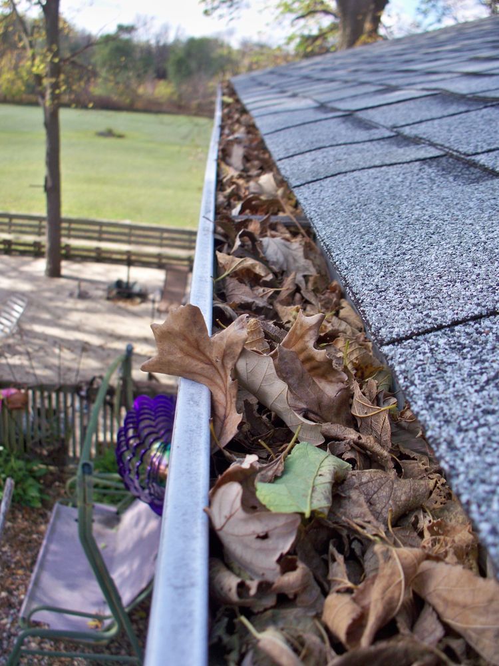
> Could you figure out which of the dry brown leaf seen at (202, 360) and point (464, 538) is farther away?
the dry brown leaf seen at (202, 360)
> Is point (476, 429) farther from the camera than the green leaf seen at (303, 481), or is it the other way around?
the green leaf seen at (303, 481)
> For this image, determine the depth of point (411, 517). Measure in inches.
approx. 29.3 inches
